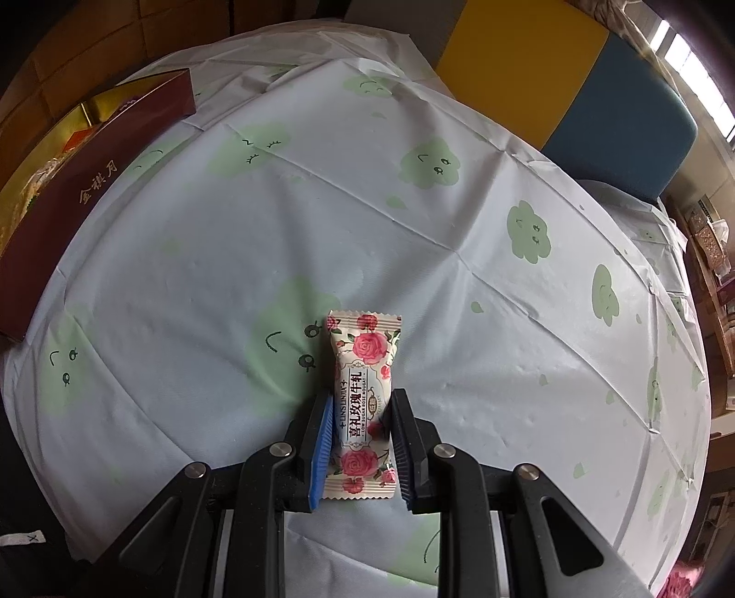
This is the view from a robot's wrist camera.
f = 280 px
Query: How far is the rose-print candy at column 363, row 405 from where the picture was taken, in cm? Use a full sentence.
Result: In this image, the depth of the rose-print candy at column 363, row 405 is roughly 11.2 centimetres.
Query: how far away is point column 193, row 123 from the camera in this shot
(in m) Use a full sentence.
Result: Point column 193, row 123 has a depth from the camera of 0.178 metres.
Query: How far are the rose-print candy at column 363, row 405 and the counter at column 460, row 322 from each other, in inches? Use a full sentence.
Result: A straight line from the rose-print candy at column 363, row 405 to the counter at column 460, row 322 would be 2.8 inches long.
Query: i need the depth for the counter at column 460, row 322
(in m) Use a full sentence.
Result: The counter at column 460, row 322 is at a depth of 0.147 metres.
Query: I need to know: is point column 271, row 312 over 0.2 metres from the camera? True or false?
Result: False
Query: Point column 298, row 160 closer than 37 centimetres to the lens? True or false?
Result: True
